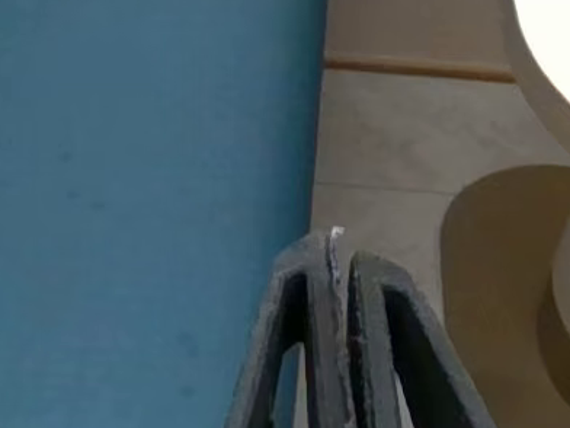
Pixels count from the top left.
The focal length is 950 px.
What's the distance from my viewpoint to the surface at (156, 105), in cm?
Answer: 89.0 centimeters
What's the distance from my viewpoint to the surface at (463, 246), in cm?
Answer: 144.4 centimeters
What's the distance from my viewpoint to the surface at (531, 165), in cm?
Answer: 162.3 centimeters
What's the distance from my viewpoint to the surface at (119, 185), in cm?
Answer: 80.9 centimeters
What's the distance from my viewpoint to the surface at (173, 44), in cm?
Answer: 96.3 centimeters
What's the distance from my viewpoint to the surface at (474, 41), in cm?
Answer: 179.0 centimeters
